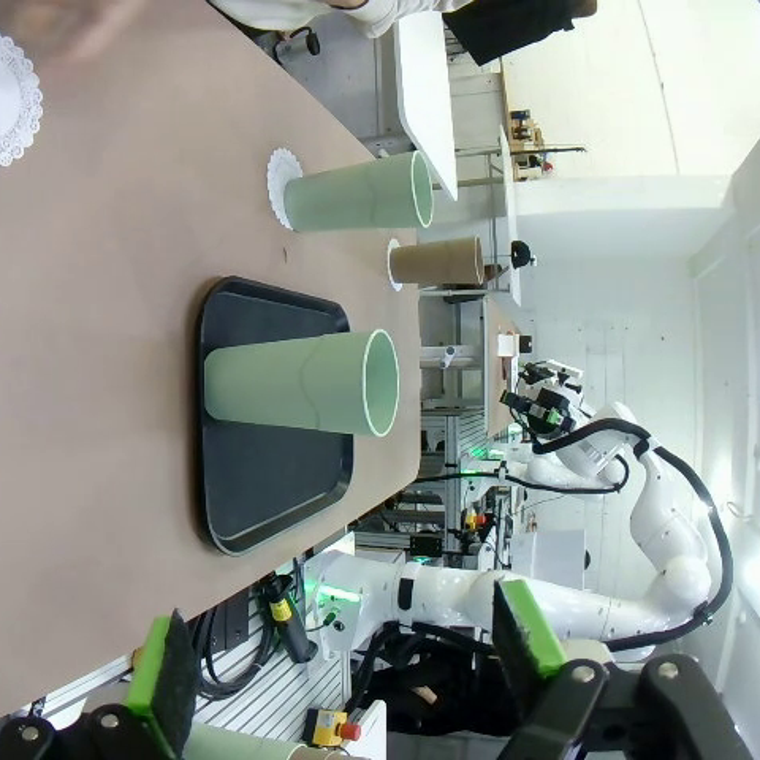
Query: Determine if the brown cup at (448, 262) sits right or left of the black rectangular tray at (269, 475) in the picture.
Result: right
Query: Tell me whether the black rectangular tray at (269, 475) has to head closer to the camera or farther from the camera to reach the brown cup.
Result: farther
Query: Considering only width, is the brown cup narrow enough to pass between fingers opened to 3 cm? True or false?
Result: false
